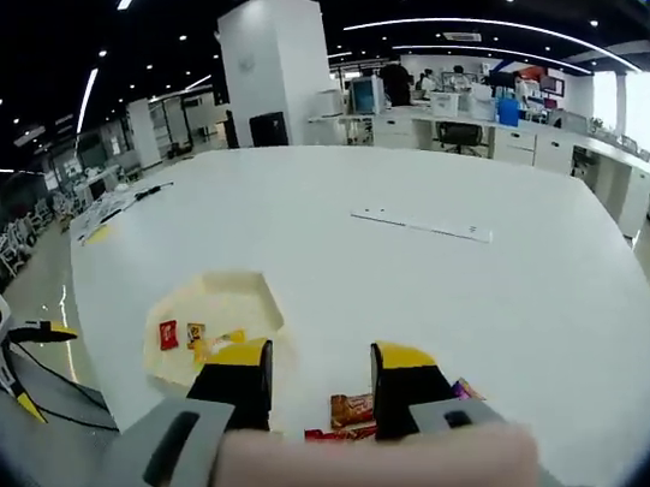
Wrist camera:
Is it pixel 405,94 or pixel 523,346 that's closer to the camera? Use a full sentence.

Measured from the camera, the closer of pixel 405,94 and pixel 523,346 is pixel 523,346.

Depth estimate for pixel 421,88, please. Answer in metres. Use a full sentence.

The camera is separated from pixel 421,88 by 4.94 meters.

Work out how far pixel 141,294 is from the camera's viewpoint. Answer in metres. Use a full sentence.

The distance from the camera to pixel 141,294 is 0.39 meters.

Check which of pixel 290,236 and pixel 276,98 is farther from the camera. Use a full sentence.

Between pixel 276,98 and pixel 290,236, the one that lies farther from the camera is pixel 276,98.

